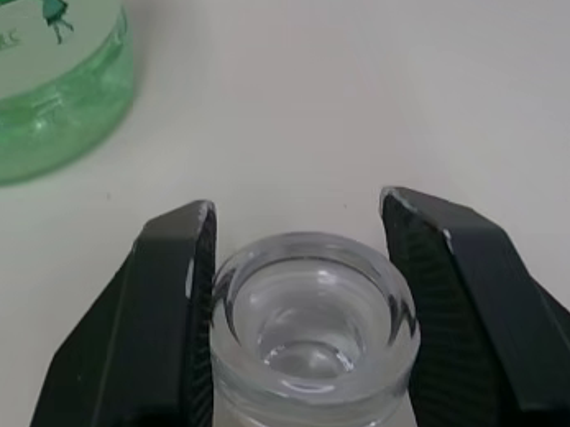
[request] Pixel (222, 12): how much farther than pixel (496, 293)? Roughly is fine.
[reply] Approximately 4 inches.
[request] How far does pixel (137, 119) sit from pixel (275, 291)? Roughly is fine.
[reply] They're about 3 inches apart.
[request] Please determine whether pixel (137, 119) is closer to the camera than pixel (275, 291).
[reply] No.
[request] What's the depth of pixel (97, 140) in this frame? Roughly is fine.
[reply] The depth is 6 inches.
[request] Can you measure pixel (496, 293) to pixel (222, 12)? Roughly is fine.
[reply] They're about 5 inches apart.
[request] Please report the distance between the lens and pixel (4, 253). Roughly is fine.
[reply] Depth: 5 inches.
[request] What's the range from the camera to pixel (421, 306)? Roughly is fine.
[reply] It's roughly 3 inches from the lens.
